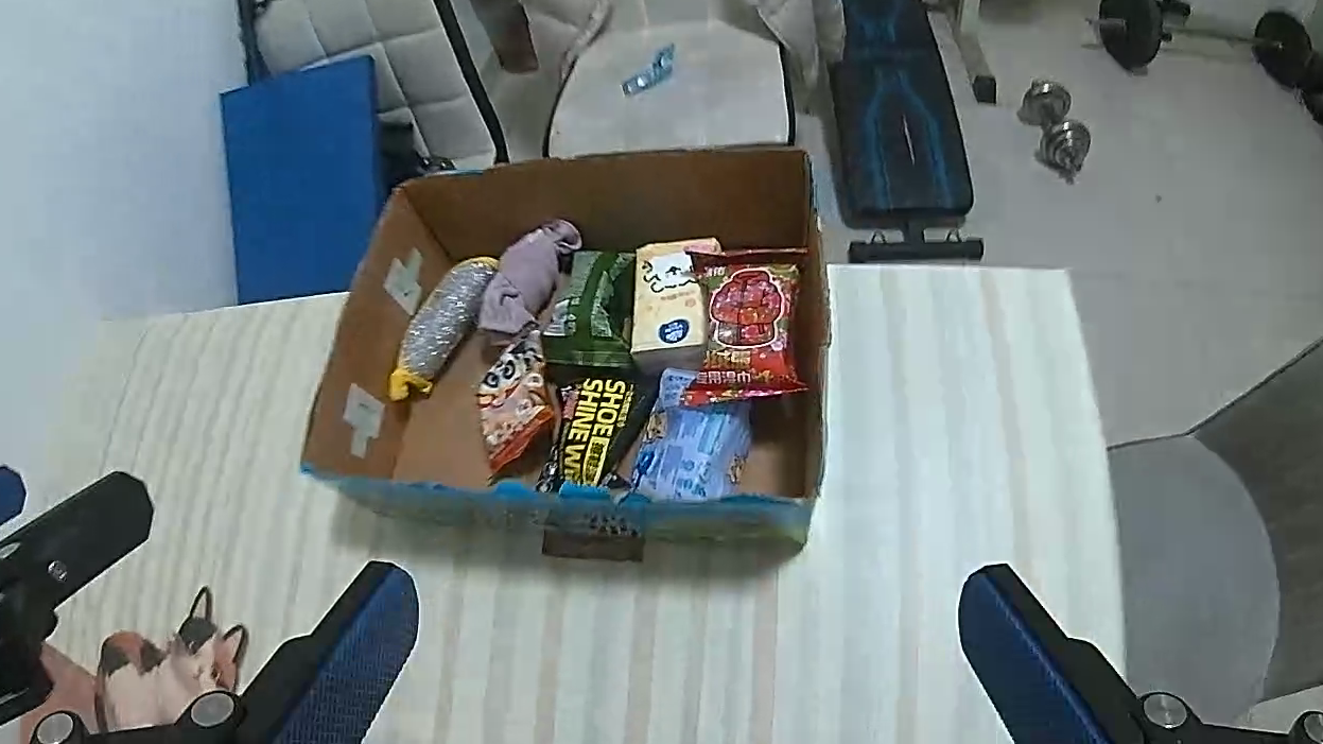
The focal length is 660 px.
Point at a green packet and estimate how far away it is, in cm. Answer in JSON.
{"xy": [587, 333], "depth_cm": 44.5}
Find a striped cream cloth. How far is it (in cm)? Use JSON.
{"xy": [734, 716], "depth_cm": 36.2}
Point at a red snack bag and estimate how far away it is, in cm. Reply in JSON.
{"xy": [746, 286], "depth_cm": 41.0}
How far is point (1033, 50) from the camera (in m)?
1.537
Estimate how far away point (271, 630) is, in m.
0.422
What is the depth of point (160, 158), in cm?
68.4
